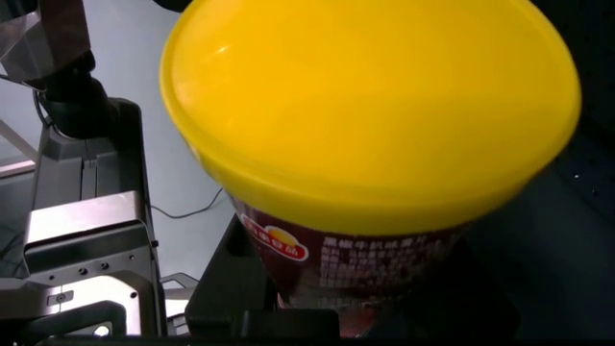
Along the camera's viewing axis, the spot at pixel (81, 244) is 42 centimeters out.
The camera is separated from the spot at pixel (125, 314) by 38 centimeters.
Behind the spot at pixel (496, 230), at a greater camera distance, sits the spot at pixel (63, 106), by 15 centimeters.
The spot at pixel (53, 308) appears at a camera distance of 37 centimeters.
